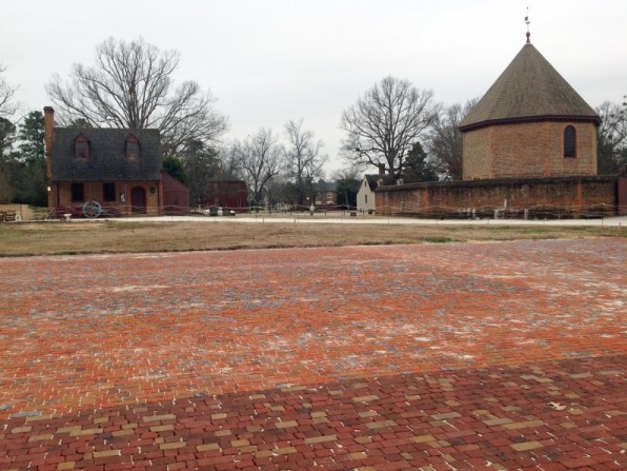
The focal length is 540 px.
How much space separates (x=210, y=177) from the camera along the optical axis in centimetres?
6141

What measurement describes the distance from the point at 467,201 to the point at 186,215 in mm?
23186

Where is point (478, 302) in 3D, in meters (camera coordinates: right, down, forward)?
(2.70, 1.11, 8.88)

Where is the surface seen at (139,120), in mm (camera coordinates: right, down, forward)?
(-17800, -11719, 55246)

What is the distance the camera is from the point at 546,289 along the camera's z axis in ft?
32.9

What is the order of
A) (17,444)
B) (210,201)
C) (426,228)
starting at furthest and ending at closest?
1. (210,201)
2. (426,228)
3. (17,444)

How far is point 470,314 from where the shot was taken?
8.04m

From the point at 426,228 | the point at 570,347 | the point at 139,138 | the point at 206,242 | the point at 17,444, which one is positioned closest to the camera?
the point at 17,444

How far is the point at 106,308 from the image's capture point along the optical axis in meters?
8.76

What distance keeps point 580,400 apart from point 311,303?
4.97m

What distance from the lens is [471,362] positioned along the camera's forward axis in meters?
5.69

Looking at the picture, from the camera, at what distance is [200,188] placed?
59.8 meters

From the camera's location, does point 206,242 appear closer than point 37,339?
No

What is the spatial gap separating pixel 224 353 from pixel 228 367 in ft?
1.72

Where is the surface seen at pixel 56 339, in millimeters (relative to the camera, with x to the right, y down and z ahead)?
(-3237, 1311, 6798)

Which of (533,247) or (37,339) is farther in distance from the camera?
(533,247)

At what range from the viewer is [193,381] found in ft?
17.0

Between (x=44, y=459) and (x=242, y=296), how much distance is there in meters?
6.13

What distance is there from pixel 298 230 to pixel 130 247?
9.63 meters

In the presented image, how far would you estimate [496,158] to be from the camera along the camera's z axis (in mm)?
40059

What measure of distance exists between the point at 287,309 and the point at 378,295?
1884mm

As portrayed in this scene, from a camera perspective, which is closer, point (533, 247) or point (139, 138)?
point (533, 247)

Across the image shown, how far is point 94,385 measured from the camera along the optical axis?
16.9 feet
